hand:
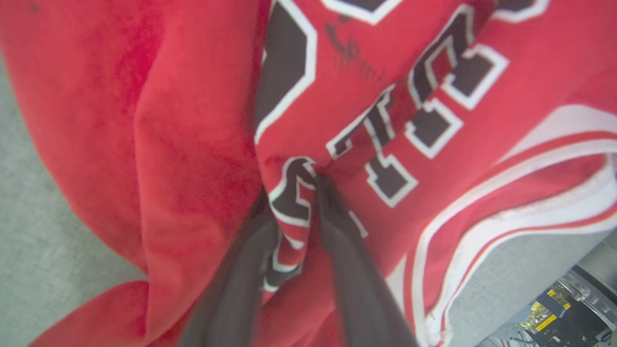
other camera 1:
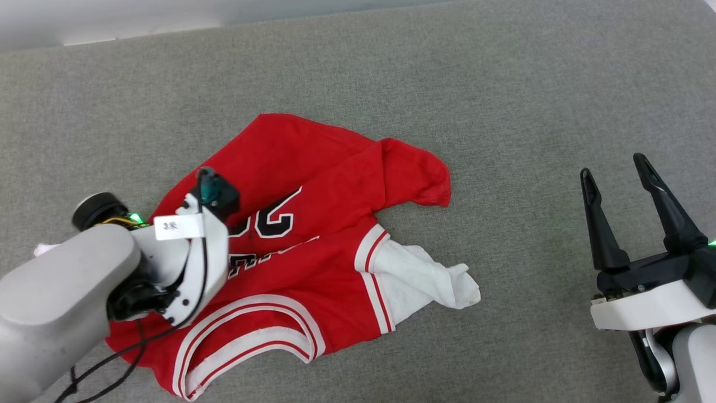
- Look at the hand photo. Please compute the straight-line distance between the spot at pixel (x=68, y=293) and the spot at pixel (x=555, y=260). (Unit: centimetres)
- Approximately 25.8cm
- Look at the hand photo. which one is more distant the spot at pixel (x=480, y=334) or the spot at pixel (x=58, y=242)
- The spot at pixel (x=480, y=334)
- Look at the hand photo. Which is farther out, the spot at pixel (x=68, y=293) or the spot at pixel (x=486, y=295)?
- The spot at pixel (x=486, y=295)
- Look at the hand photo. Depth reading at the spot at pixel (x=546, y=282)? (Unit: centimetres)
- Approximately 13.8cm
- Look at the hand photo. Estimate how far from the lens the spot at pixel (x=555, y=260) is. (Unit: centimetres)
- Approximately 12.8cm
